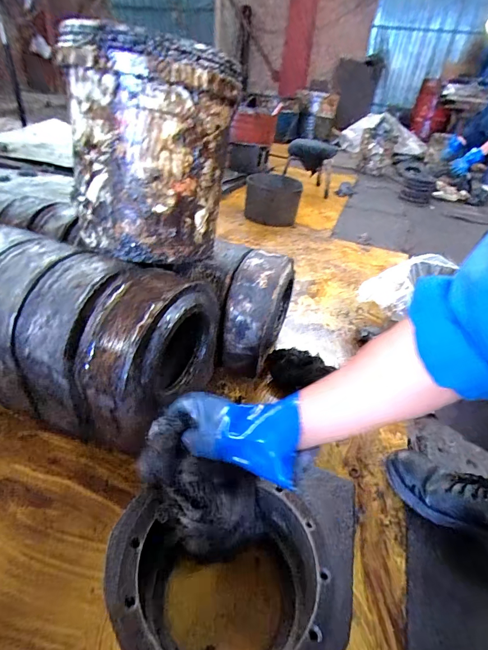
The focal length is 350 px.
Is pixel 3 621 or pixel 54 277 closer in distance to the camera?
pixel 3 621

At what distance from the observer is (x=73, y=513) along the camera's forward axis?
567mm

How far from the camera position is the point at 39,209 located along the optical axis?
3.011 ft

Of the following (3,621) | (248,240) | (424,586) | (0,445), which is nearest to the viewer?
(3,621)

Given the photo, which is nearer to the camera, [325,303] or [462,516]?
[462,516]

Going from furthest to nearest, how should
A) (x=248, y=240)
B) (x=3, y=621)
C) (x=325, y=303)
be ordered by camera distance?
1. (x=248, y=240)
2. (x=325, y=303)
3. (x=3, y=621)

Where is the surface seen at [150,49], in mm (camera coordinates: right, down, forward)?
(-128, -376, 483)

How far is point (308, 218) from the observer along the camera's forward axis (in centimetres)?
197.6

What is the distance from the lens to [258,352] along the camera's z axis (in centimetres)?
79.3

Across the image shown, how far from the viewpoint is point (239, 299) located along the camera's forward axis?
0.749 m

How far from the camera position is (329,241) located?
5.599 feet

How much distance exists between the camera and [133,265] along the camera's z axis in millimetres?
634

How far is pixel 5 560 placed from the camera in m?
0.508

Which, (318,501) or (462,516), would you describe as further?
(462,516)

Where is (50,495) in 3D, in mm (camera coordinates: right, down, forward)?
(-320, 281, 586)

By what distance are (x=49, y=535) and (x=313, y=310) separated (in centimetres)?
87.6

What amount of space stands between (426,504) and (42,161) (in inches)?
104.53

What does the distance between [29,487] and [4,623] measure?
0.187m

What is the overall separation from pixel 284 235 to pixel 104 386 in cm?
132.6

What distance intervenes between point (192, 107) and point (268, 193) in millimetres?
1235

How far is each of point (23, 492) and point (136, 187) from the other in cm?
53.8

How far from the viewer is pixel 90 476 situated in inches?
24.33

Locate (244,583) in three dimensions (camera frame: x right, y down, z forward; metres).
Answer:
(0.001, 0.356, 0.489)
